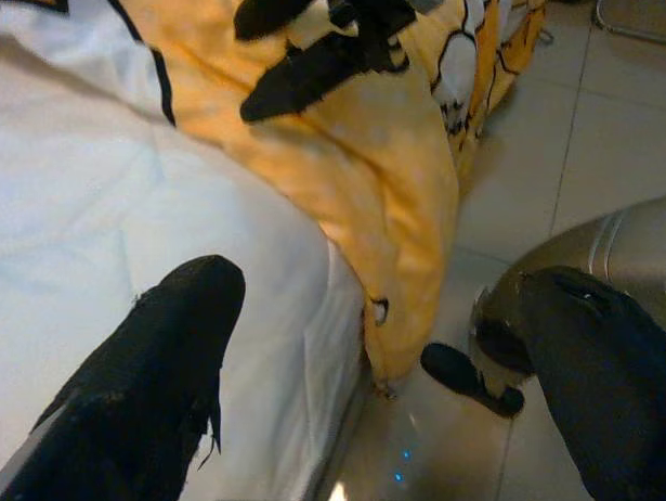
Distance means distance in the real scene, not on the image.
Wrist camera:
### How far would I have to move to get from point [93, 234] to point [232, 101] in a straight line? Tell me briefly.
approx 4.5 inches

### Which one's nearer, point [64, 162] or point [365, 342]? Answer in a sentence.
Point [64, 162] is nearer.

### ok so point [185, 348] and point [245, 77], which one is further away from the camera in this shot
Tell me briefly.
Point [245, 77].

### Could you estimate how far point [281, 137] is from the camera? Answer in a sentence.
The depth is 10.9 inches.

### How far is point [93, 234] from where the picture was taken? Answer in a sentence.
Point [93, 234] sits about 9.9 inches away.

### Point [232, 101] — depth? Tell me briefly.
Looks like 10.9 inches.

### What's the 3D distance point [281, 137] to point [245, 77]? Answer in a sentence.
They're about 1.7 inches apart.

